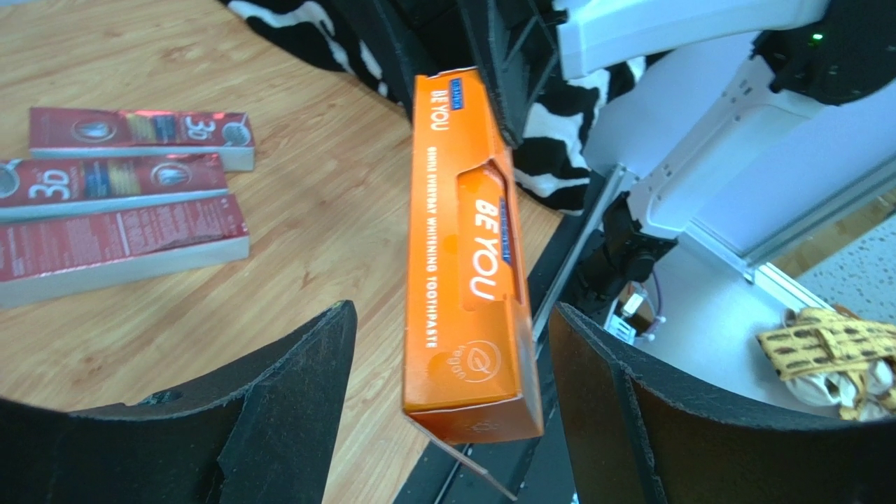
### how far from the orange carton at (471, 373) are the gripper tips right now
0.037 metres in a straight line.

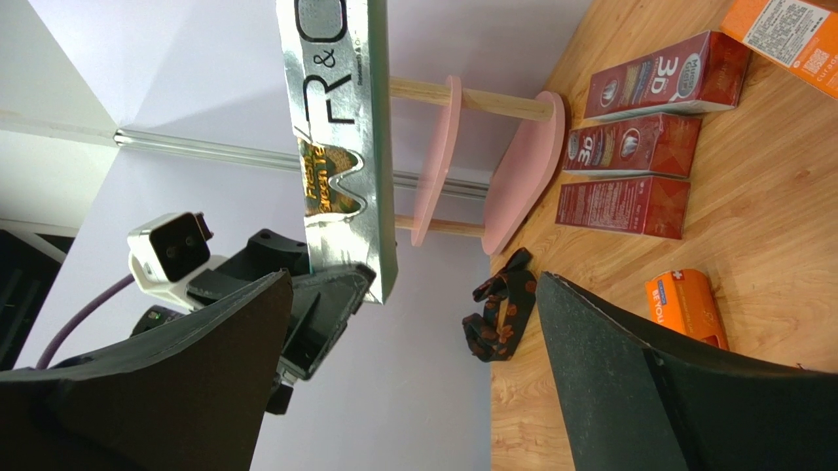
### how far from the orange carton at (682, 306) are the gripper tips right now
0.293 metres in a straight line.

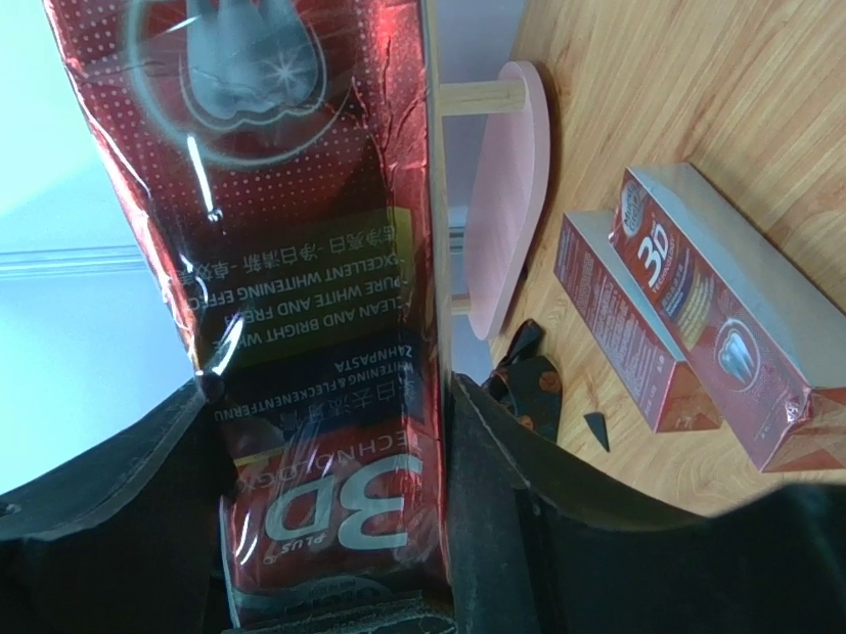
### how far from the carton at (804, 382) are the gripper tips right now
0.223 metres in a straight line.

